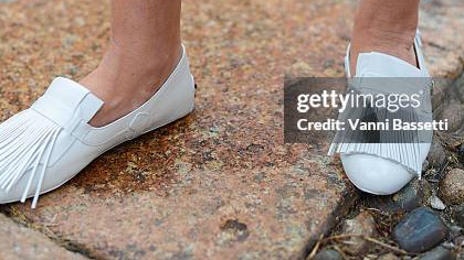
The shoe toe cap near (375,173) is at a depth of 41.3in.
